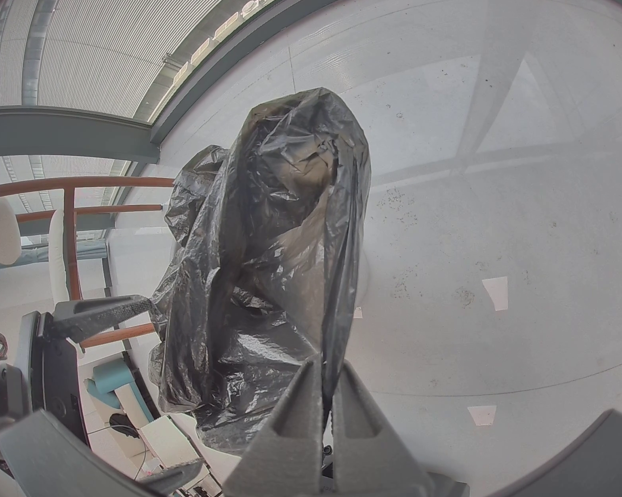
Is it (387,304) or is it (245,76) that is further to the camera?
(245,76)

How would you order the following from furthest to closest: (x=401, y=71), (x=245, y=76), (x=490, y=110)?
(x=245, y=76), (x=401, y=71), (x=490, y=110)

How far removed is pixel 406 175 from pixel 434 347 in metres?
0.298

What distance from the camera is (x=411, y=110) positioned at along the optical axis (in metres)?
0.281

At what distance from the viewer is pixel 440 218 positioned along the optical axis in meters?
0.281

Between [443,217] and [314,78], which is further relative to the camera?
[314,78]

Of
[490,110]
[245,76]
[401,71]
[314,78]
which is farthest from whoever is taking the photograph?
[245,76]

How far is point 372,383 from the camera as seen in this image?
36.7 cm

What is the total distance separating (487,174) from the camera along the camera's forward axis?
233mm

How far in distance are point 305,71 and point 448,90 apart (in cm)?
30.5

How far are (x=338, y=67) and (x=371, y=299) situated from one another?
46.9cm

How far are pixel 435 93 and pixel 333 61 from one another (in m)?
0.227

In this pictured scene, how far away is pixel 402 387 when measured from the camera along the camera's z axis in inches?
13.11

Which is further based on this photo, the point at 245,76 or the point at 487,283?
the point at 245,76

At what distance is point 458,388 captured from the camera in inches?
10.76

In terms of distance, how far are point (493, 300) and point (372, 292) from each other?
0.206 meters

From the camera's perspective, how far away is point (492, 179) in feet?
0.753

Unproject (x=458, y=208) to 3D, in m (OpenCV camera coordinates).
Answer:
(0.222, -0.063, 0.264)

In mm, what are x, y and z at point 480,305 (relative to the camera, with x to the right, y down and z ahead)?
(266, 89, 255)

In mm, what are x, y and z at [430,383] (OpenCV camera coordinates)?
(219, 255, 304)

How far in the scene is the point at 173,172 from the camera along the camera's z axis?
72.6cm

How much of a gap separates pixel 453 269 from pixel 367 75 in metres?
0.381

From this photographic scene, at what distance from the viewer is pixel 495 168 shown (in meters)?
0.225
